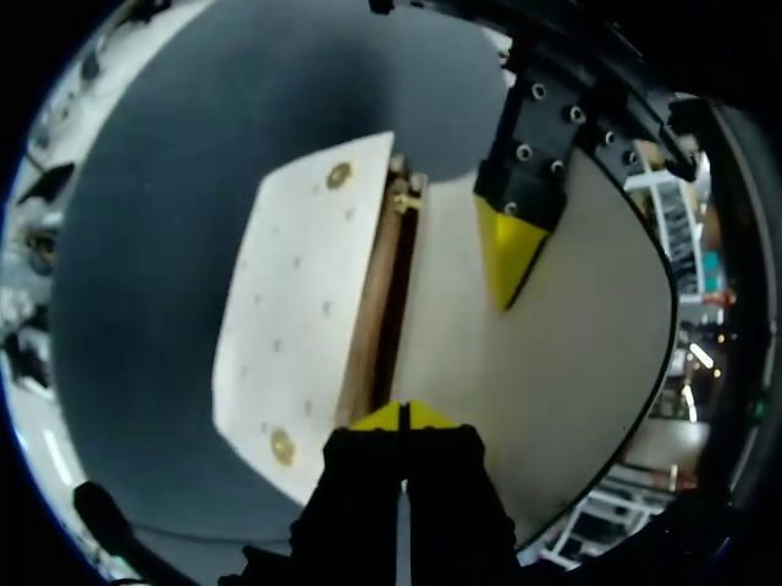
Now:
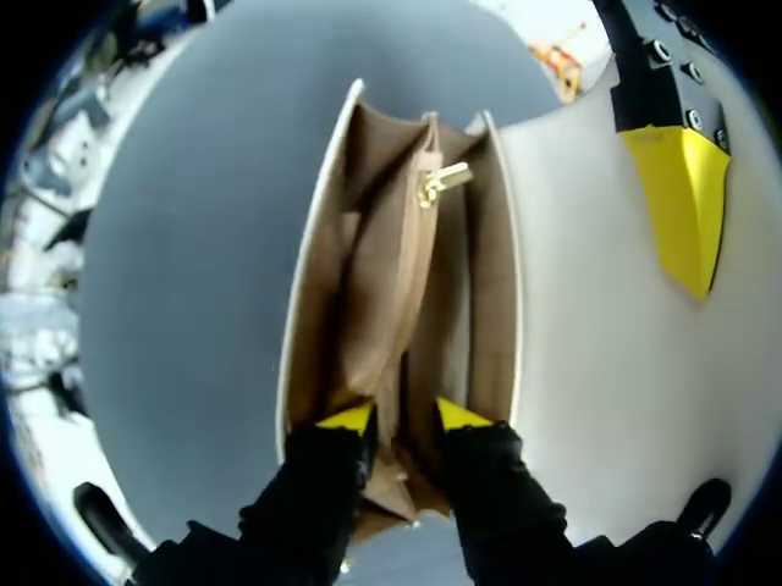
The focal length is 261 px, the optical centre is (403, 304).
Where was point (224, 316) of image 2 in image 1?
[179, 284]
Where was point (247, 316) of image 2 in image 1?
[197, 286]
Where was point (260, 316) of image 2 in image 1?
[208, 287]
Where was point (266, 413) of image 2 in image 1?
[204, 368]
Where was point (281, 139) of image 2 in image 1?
[245, 138]
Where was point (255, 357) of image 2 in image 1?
[200, 319]
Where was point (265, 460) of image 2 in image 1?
[200, 411]
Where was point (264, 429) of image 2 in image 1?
[201, 382]
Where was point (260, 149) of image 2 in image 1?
[227, 145]
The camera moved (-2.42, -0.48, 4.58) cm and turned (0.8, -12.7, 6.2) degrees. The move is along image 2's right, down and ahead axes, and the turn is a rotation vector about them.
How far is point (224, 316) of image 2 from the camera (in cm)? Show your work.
Same point in image 1: (179, 284)
Lens distortion: too large to triangulate
Depth ≈ 15.4 cm
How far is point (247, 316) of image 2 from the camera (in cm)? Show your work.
Same point in image 1: (197, 286)
Lens distortion: too large to triangulate
Depth ≈ 16.0 cm
